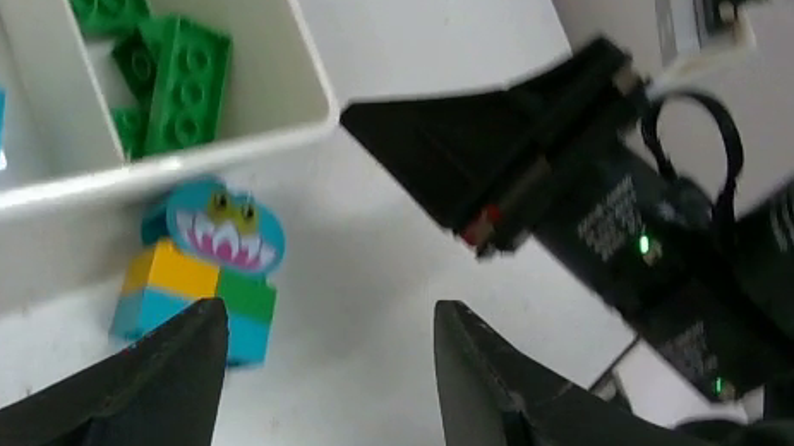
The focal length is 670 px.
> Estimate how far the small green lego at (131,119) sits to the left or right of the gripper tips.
Left: 9.9 cm.
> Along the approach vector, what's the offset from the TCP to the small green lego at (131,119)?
Roughly 15.1 cm.
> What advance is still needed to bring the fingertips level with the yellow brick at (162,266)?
Roughly 9.1 cm.
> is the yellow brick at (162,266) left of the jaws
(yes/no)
Yes.
